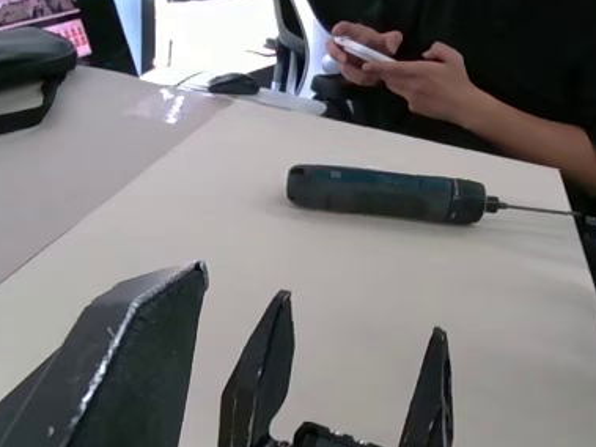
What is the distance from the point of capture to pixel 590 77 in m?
0.826

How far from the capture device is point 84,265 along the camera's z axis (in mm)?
427

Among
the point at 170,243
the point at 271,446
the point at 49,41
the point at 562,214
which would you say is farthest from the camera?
the point at 49,41

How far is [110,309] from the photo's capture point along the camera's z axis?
3.04 inches

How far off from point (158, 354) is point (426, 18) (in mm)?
991

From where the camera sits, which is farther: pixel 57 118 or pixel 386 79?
pixel 386 79

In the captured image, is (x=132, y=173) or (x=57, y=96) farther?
(x=57, y=96)

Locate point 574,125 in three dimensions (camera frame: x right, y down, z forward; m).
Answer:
(0.391, -0.140, 0.851)

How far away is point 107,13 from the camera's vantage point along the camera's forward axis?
43.65 inches

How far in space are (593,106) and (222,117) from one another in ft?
1.664

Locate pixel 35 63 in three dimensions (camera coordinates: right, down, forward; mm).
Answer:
(-272, -166, 684)

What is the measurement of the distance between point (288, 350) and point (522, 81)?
30.84 inches

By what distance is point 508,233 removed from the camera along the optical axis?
526mm

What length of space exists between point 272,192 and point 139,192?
4.33 inches

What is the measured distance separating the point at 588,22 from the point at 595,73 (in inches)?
2.72

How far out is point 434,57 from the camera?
835 mm

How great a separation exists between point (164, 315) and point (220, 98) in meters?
0.707

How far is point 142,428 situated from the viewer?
0.251 ft

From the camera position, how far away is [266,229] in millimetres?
491

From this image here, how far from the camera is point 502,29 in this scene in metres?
0.880

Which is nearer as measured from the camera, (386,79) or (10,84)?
(10,84)

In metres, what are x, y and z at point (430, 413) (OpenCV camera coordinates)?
(0.037, 0.053, 0.172)

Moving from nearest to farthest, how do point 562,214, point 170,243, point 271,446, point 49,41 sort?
1. point 271,446
2. point 170,243
3. point 562,214
4. point 49,41
